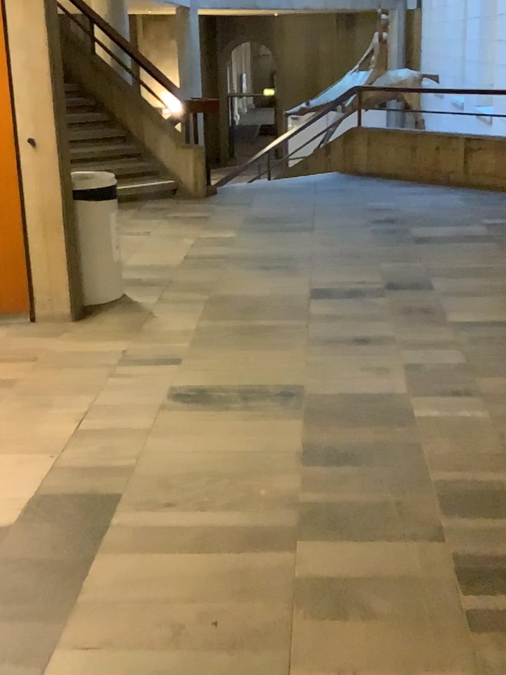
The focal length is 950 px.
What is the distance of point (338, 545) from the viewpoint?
9.46 ft

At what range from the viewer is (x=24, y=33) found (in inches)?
189

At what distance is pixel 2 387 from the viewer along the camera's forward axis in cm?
421

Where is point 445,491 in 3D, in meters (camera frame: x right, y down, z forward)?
(0.64, 0.51, 3.19)

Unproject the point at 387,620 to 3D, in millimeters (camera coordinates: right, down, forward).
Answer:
(350, 736, 2502)

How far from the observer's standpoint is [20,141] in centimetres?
492

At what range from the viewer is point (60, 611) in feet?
8.53

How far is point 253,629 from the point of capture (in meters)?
2.48

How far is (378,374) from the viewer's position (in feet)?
14.0

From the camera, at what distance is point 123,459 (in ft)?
11.5

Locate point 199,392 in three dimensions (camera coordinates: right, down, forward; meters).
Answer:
(-0.23, 0.24, 4.12)

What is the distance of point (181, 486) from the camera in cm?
329

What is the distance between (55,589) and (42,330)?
2480 mm
